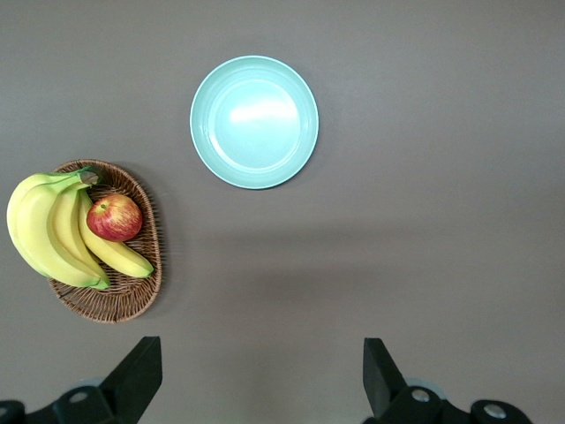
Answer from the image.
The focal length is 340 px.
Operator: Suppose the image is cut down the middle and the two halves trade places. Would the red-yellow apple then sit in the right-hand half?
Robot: yes
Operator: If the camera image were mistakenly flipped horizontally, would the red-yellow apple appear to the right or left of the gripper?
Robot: right
